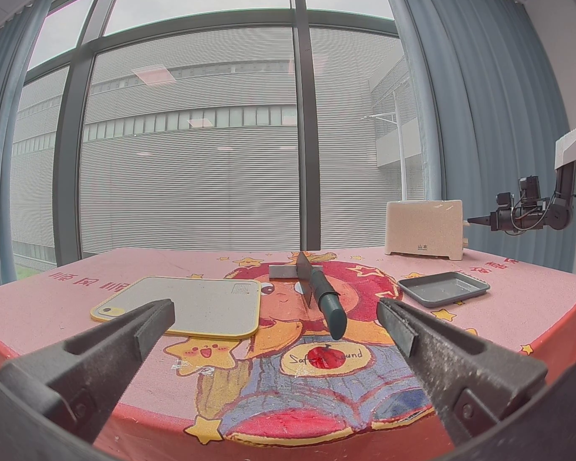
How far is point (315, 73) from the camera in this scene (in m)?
0.99

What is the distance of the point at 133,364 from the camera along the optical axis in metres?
0.06

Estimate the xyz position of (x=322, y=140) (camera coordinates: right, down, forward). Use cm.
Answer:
(18.1, -44.9, 104.0)

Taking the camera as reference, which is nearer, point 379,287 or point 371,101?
point 379,287

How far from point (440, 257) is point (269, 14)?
1465mm

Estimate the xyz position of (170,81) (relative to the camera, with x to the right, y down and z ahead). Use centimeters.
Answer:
(-66.3, -83.2, 95.0)

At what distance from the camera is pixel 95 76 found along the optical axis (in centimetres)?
89.1

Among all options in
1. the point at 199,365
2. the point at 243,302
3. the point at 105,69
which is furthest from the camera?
the point at 105,69

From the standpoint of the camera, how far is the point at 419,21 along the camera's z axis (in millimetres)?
718

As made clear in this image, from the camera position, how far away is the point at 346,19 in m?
0.93

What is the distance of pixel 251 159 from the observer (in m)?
1.04

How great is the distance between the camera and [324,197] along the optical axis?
3.551 ft

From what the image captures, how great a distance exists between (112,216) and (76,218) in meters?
0.29

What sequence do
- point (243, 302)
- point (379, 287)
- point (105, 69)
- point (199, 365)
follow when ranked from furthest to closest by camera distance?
point (105, 69) > point (379, 287) > point (243, 302) > point (199, 365)

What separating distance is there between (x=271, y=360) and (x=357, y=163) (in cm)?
104.7

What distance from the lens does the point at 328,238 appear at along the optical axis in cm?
111.0

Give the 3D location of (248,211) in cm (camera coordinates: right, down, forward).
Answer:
(-19.5, -9.2, 107.9)

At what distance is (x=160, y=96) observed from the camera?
0.96m

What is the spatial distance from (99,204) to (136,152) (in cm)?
39.4

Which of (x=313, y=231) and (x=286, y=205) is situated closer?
(x=313, y=231)

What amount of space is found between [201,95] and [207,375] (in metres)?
1.23

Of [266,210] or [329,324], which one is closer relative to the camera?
[329,324]

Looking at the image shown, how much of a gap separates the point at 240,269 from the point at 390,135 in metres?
1.05
